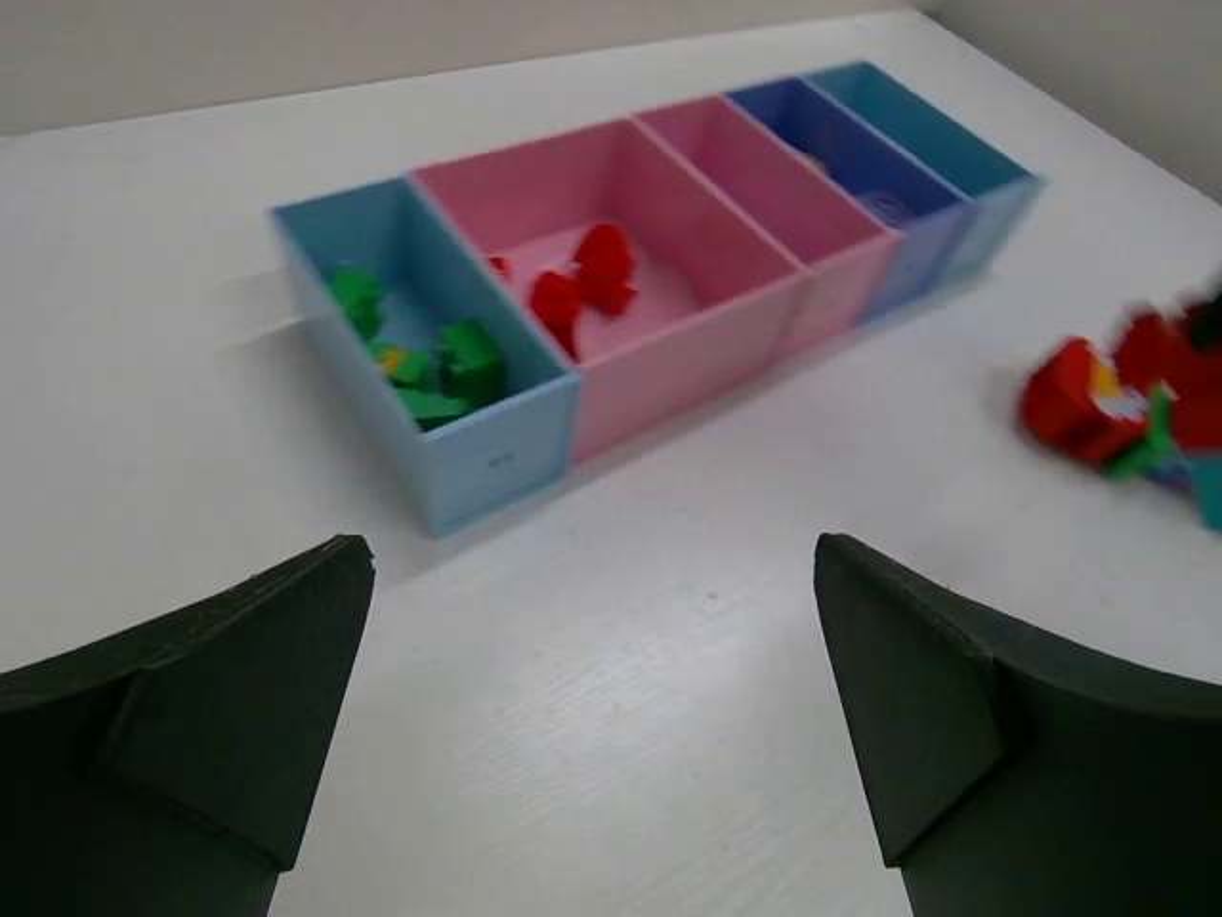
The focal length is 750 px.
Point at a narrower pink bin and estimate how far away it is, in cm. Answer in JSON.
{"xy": [774, 190], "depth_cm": 47.6}
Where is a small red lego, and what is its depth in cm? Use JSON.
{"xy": [554, 295], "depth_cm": 42.9}
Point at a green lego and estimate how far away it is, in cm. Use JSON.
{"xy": [472, 362], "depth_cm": 36.6}
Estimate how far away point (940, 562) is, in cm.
37.9
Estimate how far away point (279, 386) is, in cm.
38.1
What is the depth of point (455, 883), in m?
0.26
